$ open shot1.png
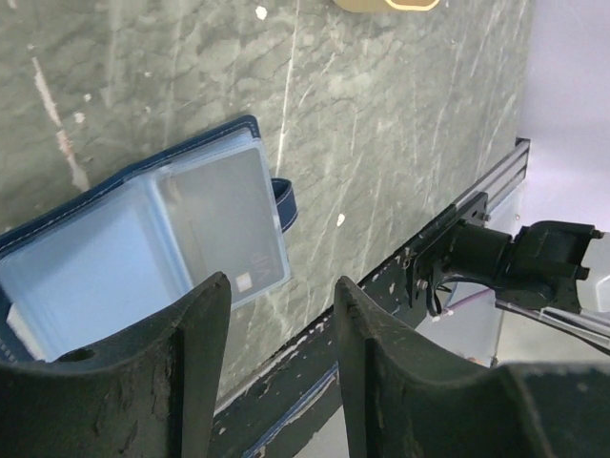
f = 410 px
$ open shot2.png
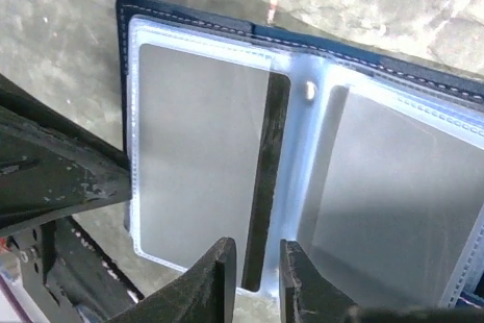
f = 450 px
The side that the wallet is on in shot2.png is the right.
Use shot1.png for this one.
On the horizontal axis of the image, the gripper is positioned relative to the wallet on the right.
